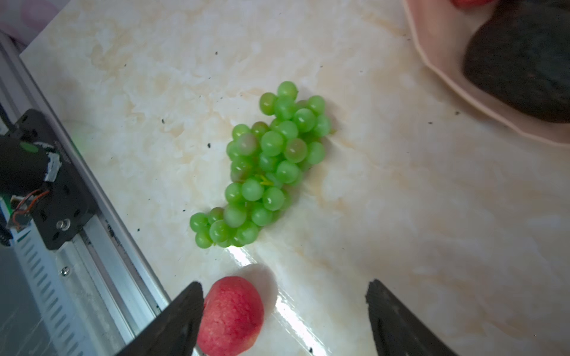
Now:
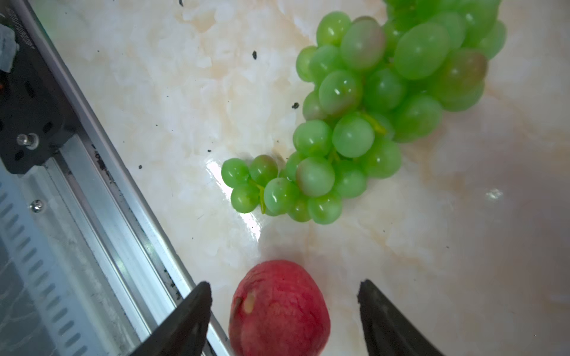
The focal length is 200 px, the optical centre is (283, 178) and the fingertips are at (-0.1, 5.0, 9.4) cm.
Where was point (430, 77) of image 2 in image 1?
[282, 153]
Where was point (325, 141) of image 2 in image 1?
[238, 194]
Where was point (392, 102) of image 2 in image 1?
[269, 167]
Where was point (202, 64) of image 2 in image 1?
[177, 156]
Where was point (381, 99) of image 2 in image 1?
[264, 166]
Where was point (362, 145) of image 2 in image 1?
[256, 194]
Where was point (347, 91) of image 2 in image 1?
[243, 166]
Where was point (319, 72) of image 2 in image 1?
[233, 156]
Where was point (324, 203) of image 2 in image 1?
[245, 231]
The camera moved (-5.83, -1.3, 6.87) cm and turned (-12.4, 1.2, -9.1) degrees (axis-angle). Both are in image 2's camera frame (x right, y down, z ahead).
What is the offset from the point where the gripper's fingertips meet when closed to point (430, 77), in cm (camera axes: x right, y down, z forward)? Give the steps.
In image 1: (282, 153)
Lens distortion: small
With the camera's turn undone = (282, 153) rotated by (12.4, -1.2, 9.1) degrees = (285, 107)
Shift in x = 285 - 430 = -145 px
Pixels from centre = 285 - 283 = 2 px
Depth = (focal length * move right - pixels from centre * move ahead) / shift = (200 * (-5.83) - 2 * 6.87) / (-145) = (-1166 - 13.74) / (-145) = -1179.74 / (-145) = 8.1 cm
Right of the camera: about 6.0 cm
Down from the camera: about -3.9 cm
From the fingertips = (right, down, depth) - fingertips = (6.0, -3.9, 8.1) - (-0.1, 5.0, 9.4) = (6.1, -8.9, -1.3) cm
Would closing now pinch that exact spot? no
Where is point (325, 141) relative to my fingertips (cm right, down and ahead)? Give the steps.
In image 1: (238, 194)
Lens distortion: small
With the camera's turn undone = (238, 194) rotated by (12.4, -1.2, 9.1) degrees = (235, 143)
Shift in x = 235 - 325 = -90 px
Pixels from centre = 235 - 283 = -48 px
Depth = (focal length * move right - pixels from centre * move ahead) / shift = (200 * (-5.83) - (-48) * 6.87) / (-90) = (-1166 - (-329.76)) / (-90) = -836.24 / (-90) = 9.3 cm
Right of the camera = (x - centre x) * depth / focal length = (325 - 283) * 9.3 / 200 = 2.0 cm
Down from the camera = (y - centre y) * depth / focal length = (141 - 178) * 9.3 / 200 = -1.7 cm
From the fingertips = (right, down, depth) - fingertips = (2.0, -1.7, 9.3) - (-0.1, 5.0, 9.4) = (2.1, -6.7, -0.1) cm
Would closing now pinch that exact spot? no
